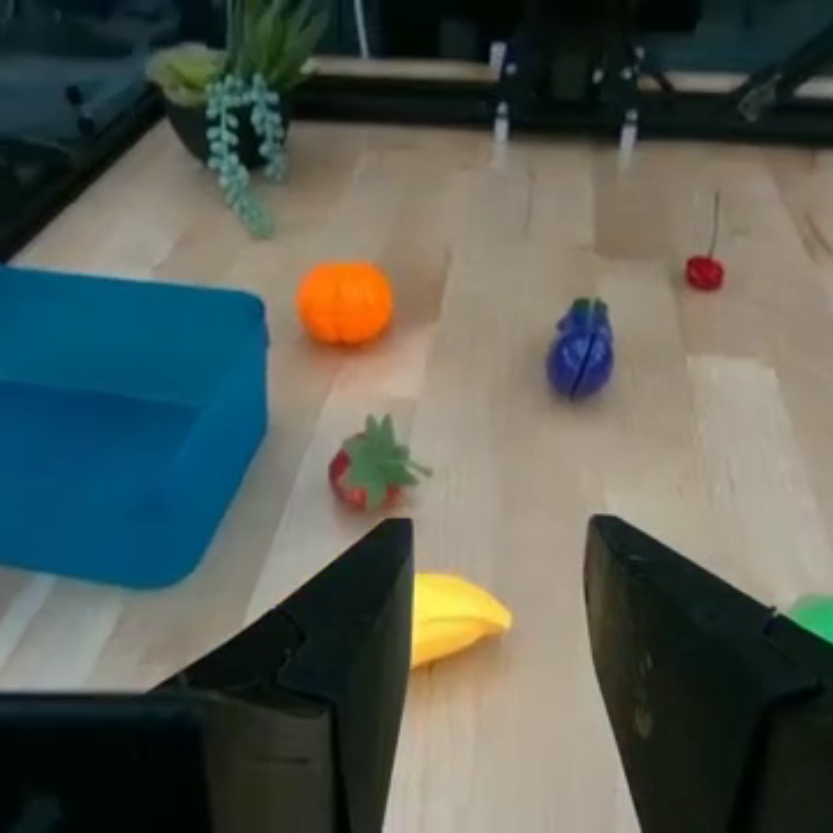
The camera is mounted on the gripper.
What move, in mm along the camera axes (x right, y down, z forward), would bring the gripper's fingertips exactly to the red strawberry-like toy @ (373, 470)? (-36, 1, 205)
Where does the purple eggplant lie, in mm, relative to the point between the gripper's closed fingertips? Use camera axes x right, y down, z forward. (60, -52, 256)
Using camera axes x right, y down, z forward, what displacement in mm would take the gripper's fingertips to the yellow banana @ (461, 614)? (-1, 46, 148)
